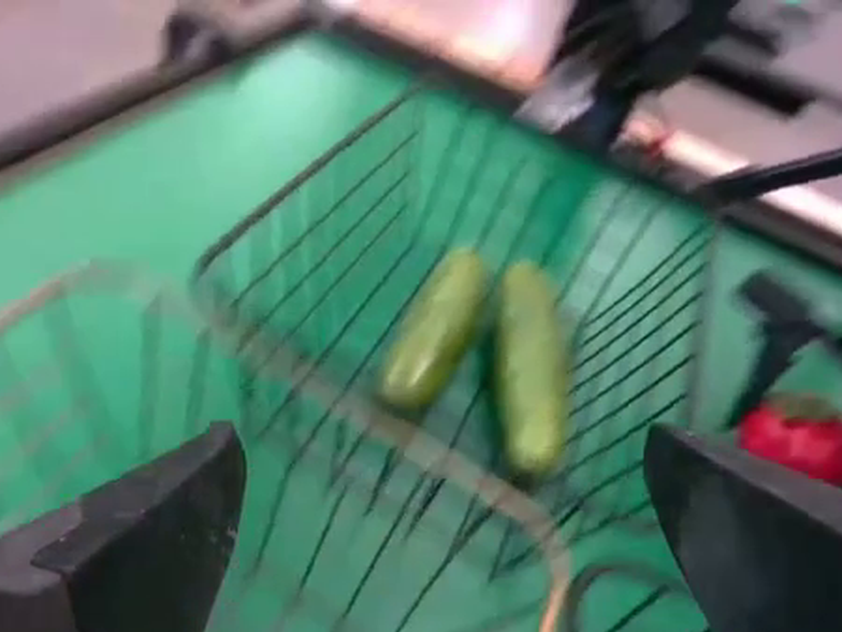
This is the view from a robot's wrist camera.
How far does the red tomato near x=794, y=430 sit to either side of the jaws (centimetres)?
Right: 23.9 cm.
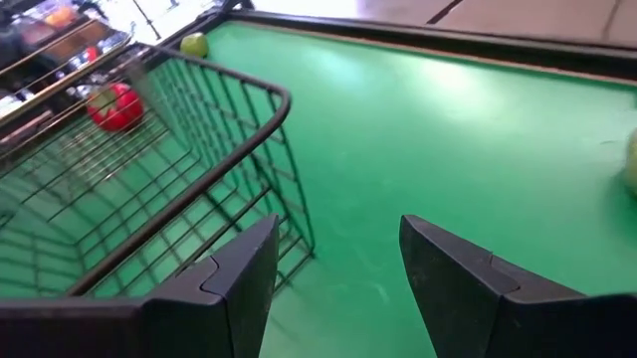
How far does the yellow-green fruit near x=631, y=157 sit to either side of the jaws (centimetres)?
Right: 16.8 cm.
